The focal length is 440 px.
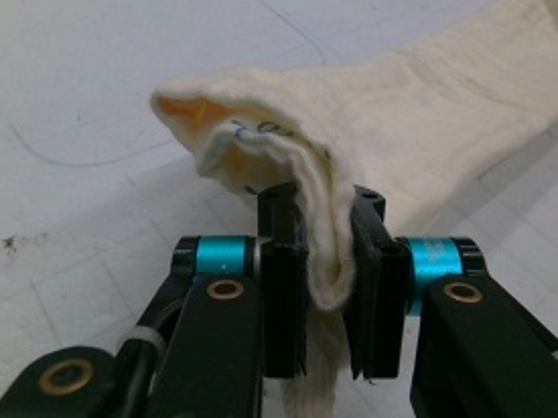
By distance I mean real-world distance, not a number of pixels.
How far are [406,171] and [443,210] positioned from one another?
2.3 cm

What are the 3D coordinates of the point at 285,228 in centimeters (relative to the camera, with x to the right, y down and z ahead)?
(0.1, 0.4, 8.7)

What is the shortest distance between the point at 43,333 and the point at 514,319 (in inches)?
4.58

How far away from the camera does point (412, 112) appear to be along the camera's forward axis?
17.9 centimetres

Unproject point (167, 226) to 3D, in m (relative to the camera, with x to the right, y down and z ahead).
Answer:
(-0.038, 0.006, 0.149)

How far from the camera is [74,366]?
5.8 cm

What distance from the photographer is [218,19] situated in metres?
0.23

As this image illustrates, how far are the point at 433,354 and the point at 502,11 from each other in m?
0.23

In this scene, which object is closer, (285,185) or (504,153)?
(285,185)

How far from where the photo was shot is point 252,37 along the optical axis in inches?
8.95

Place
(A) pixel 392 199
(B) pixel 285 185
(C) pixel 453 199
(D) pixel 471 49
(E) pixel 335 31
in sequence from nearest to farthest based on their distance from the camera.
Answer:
(B) pixel 285 185
(A) pixel 392 199
(C) pixel 453 199
(D) pixel 471 49
(E) pixel 335 31

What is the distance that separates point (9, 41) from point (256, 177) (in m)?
0.16

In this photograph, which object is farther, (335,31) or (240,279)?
(335,31)

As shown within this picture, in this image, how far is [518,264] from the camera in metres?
0.16

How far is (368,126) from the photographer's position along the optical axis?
0.555 feet

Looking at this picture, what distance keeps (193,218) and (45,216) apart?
4.9 cm

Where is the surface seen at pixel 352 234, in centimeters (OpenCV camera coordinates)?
(1.5, 0.5, 9.2)

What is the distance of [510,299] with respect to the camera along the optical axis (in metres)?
0.07

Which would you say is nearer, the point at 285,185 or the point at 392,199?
the point at 285,185

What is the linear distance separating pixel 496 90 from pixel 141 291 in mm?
172

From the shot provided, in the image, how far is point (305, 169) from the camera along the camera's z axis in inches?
3.92

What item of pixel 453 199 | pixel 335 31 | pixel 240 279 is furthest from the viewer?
pixel 335 31

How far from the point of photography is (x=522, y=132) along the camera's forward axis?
18.5 cm
